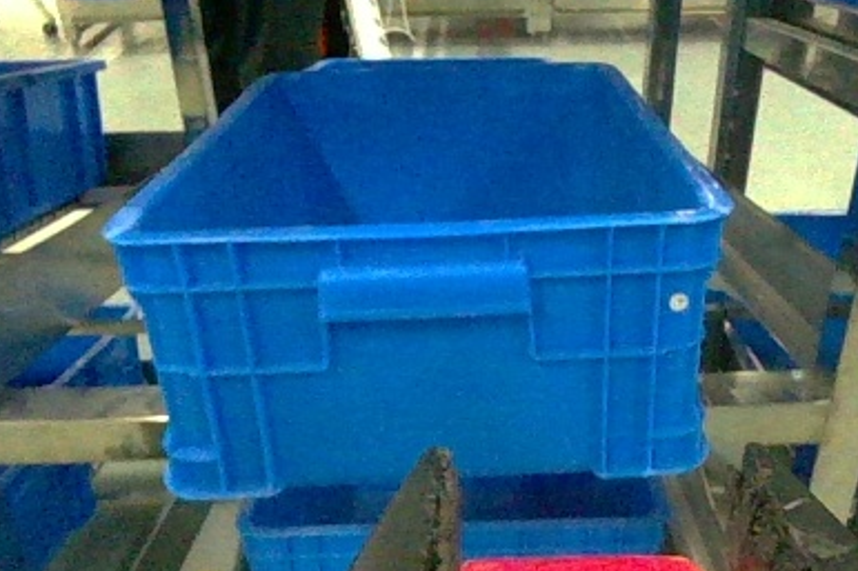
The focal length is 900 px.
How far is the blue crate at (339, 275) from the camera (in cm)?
46.3
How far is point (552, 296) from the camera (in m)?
0.468
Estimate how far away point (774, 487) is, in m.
0.089
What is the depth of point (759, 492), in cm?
8.9
